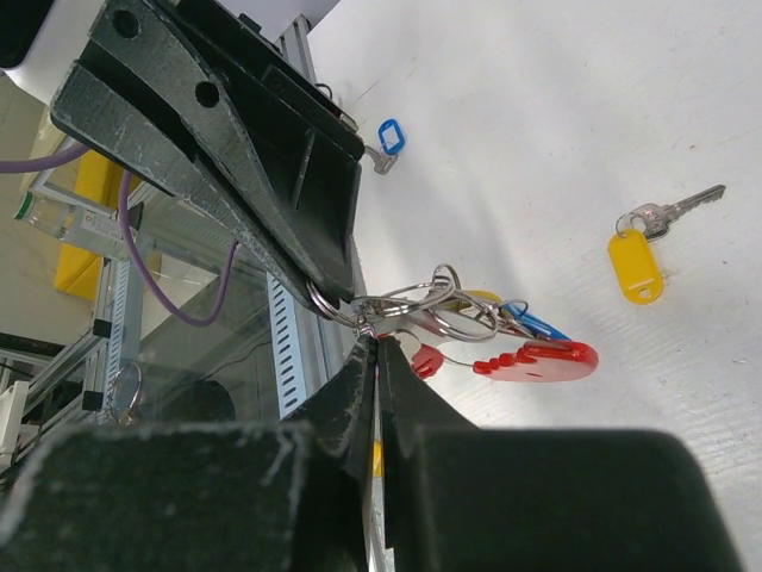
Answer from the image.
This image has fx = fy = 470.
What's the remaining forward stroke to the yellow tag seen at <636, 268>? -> about 0.099 m
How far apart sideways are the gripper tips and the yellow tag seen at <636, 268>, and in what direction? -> 0.150 m right
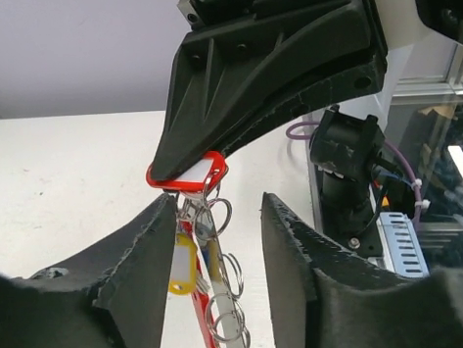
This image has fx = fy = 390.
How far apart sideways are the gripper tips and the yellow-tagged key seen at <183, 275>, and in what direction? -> 0.019 m left
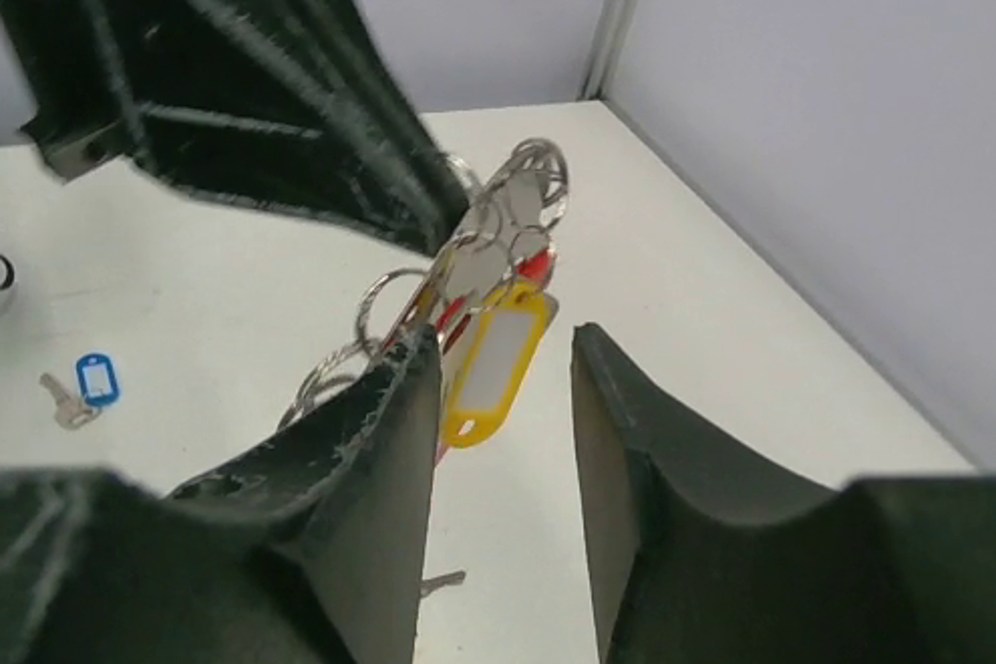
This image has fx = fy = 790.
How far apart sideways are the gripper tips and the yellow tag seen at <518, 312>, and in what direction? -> 0.002 m right
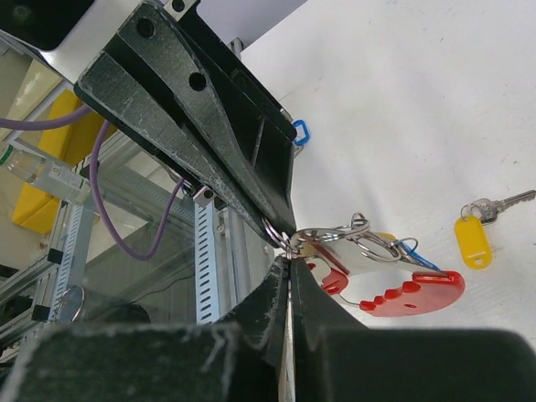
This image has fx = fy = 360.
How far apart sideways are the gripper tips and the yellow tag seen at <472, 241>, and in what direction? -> 0.148 m right
